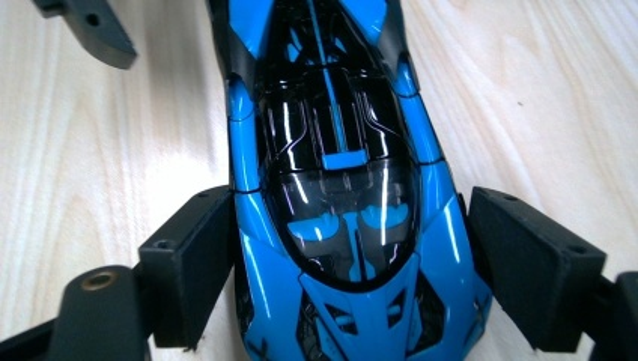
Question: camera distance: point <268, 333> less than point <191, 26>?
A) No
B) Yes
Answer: B) Yes

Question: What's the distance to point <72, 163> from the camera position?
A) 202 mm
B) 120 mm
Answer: B) 120 mm

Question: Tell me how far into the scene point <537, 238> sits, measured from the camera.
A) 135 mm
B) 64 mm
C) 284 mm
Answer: B) 64 mm

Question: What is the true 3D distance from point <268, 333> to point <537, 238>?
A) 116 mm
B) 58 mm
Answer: B) 58 mm

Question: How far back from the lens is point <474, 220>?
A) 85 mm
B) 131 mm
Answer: A) 85 mm

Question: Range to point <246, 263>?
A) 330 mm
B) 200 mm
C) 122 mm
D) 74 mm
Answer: D) 74 mm

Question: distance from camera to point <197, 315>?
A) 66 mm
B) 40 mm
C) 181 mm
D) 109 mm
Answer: A) 66 mm

